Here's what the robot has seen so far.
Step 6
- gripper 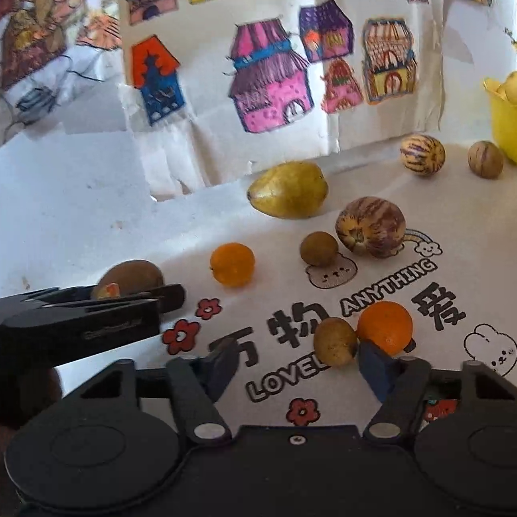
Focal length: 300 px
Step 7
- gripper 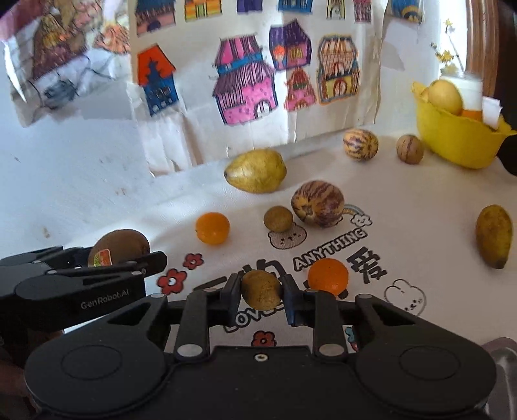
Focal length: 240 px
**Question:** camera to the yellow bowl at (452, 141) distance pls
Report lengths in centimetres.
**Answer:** Around 27.1 centimeters.

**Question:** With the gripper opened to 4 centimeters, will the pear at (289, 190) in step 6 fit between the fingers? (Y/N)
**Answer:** N.

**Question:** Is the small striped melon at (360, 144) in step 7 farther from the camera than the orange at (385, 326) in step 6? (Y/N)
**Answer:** Y.

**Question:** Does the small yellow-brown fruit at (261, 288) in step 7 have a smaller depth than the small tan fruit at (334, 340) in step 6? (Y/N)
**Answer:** Y.

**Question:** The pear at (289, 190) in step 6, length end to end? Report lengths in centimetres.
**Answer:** Around 7.3 centimeters.

